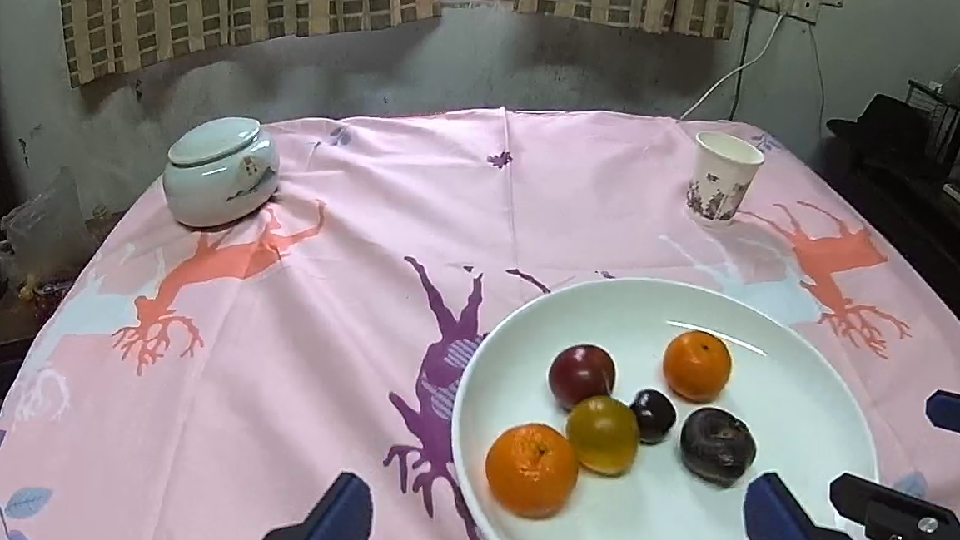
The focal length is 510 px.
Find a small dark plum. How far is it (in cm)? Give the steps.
Location: (651, 414)
Edge pixels: (647, 388), (662, 440)
Apparent size = √((662 − 647)² + (440 − 388)²) = 54 px
Real size ≈ 3.2 cm
Depth = focal length × real size ÷ apparent size = 510 × 3.2 ÷ 54 = 30.2 cm
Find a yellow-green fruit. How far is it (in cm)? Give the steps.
Location: (601, 435)
Edge pixels: (602, 396), (602, 475)
Apparent size = 475 − 396 = 79 px
Real size ≈ 4.3 cm
Depth = focal length × real size ÷ apparent size = 510 × 4.3 ÷ 79 = 27.8 cm
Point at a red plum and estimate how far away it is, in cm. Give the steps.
Location: (580, 377)
Edge pixels: (550, 387), (612, 361)
Apparent size = √((612 − 550)² + (387 − 361)²) = 67 px
Real size ≈ 3.9 cm
Depth = focal length × real size ÷ apparent size = 510 × 3.9 ÷ 67 = 29.7 cm
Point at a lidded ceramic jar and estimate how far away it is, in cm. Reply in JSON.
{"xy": [221, 180], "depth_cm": 40.8}
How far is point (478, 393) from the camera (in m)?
0.286
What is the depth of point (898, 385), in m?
0.351
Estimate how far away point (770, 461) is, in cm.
29.5
